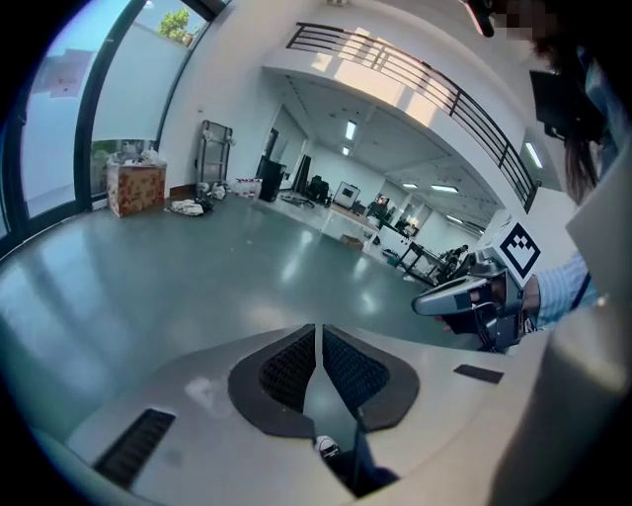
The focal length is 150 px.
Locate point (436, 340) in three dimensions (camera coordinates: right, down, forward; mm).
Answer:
(1285, 981, 1258)

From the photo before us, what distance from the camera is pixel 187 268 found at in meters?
0.842

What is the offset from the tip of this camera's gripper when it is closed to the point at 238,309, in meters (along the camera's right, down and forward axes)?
(-0.505, 0.297, 0.693)

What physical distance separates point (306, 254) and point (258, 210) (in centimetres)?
122.6

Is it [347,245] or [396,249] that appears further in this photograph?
[396,249]

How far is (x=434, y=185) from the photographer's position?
3.774m

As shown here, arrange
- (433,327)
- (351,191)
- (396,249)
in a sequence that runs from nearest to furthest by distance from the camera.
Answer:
(433,327), (351,191), (396,249)

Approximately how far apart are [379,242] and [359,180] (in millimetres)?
3228

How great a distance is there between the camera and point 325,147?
589.3cm

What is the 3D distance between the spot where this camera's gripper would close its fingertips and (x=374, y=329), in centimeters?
124.3

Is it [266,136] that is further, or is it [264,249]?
[266,136]

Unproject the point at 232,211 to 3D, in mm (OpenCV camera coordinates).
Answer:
(-1232, -560, 1873)

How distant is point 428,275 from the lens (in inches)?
118.43

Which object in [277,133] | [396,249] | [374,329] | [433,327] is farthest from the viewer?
[396,249]

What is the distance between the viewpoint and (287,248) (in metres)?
1.666

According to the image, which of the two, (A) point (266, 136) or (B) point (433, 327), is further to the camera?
(A) point (266, 136)

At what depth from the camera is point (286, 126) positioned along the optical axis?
12.769 ft

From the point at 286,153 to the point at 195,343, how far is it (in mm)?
6189

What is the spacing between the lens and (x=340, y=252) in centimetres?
219.8

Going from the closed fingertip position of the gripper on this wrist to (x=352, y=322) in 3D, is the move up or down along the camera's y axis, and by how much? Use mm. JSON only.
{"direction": "down", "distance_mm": 501}

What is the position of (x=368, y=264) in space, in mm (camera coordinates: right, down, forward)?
(748, 193, 2255)

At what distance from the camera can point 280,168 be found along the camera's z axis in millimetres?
3517

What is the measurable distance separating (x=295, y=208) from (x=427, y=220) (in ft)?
20.932

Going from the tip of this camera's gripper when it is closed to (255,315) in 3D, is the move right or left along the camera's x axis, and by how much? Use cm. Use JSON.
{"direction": "left", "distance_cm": 40.5}

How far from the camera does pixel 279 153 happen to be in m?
4.531

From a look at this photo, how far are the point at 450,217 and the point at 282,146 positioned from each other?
757.2 cm

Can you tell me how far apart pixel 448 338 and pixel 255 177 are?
200.65 inches
